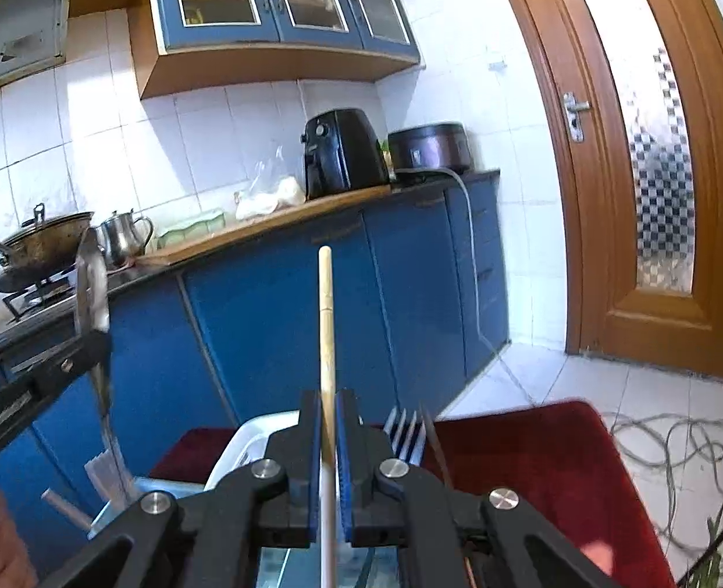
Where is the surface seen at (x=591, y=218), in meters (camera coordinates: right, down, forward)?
(0.869, -0.289, 1.116)

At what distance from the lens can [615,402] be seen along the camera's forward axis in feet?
3.304

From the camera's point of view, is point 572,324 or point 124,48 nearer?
point 124,48

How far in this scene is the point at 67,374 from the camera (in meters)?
0.130

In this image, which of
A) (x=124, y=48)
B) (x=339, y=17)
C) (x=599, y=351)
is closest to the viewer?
(x=124, y=48)

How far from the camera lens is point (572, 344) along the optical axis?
4.386 feet

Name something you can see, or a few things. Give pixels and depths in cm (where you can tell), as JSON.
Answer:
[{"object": "pale wooden chopstick", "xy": [325, 313]}, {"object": "dark red cloth", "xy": [545, 464], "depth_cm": 29.2}]

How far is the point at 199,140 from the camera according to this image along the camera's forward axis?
3.398 feet

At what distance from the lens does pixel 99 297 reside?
0.173 m

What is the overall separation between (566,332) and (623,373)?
1.040ft

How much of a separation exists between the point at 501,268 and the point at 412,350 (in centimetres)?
64.2

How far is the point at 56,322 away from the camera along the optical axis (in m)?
0.427

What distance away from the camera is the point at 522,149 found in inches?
48.08

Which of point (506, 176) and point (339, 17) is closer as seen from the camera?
point (339, 17)

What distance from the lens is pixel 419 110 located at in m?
1.469

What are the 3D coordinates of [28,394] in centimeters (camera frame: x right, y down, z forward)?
(-12.7, 3.8, 8.8)

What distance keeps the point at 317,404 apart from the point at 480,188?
4.358 ft

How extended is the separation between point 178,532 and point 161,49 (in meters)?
1.022
